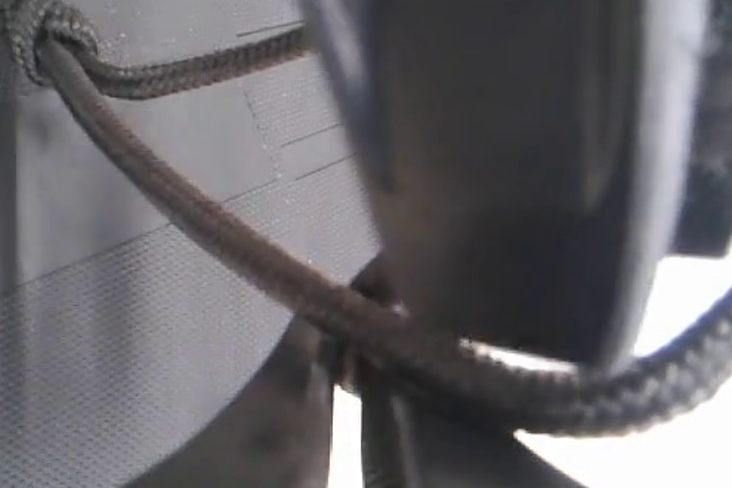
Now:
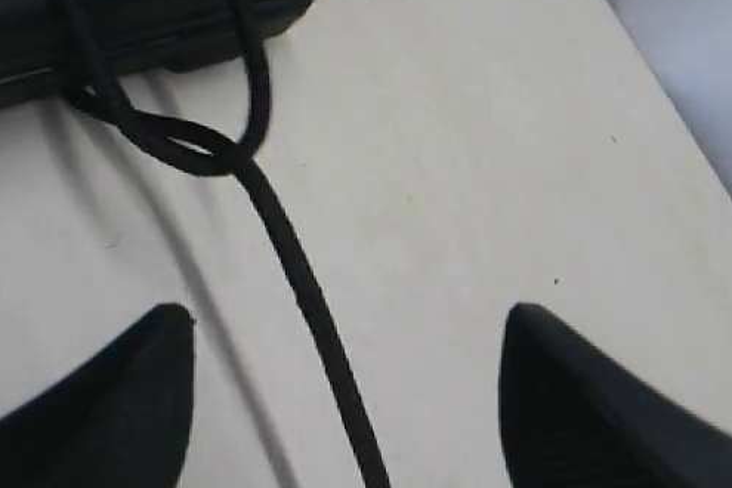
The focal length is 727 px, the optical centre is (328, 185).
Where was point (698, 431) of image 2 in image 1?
on the gripper
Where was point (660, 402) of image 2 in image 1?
on the gripper
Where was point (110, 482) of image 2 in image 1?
on the gripper
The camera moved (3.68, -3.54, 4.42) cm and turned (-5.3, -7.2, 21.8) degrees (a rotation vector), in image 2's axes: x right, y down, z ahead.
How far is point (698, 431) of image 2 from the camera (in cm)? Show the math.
Same point in image 1: it moves with the camera, so can't triangulate
Depth ≈ 7.9 cm
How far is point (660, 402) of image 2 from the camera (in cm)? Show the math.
Same point in image 1: it moves with the camera, so can't triangulate
Depth ≈ 8.6 cm
